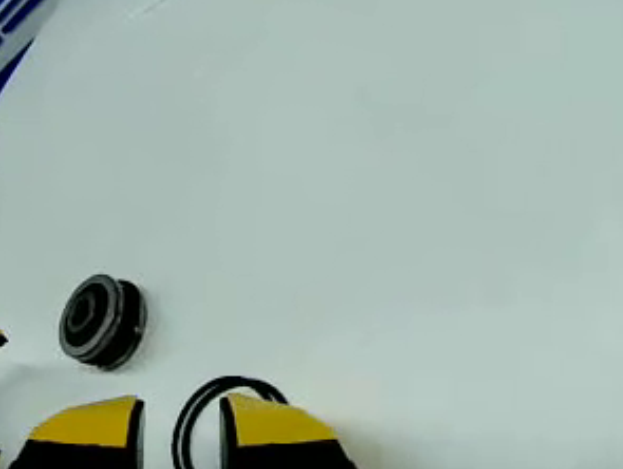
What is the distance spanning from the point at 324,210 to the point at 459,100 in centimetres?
6.8

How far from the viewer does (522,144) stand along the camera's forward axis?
139 mm

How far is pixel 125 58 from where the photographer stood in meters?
0.371

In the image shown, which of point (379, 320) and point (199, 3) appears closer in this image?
point (379, 320)

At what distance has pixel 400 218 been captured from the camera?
15.1 centimetres

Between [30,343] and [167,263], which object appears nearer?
[167,263]

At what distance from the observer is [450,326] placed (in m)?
0.125

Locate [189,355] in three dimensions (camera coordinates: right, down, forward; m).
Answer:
(-0.045, 0.048, 0.164)

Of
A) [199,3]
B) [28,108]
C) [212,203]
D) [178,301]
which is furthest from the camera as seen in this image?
[28,108]

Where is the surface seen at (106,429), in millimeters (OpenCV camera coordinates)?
(-40, 42, 80)

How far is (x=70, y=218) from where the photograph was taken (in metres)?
0.267

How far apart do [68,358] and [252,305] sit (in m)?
0.111

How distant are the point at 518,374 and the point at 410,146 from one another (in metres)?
0.090

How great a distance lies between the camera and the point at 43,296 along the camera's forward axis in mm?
236

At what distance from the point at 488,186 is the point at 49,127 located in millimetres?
425

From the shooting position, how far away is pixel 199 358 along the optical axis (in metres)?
0.161

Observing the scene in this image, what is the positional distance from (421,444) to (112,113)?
317 millimetres

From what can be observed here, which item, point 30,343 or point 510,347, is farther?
point 30,343

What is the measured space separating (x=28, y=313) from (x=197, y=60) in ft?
0.678

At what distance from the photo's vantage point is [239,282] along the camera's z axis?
0.562ft

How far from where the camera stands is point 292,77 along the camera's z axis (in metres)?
0.220

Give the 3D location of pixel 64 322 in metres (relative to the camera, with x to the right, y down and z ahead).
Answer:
(-0.110, 0.043, 0.180)

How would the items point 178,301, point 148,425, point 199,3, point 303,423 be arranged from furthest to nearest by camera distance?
point 199,3
point 178,301
point 148,425
point 303,423
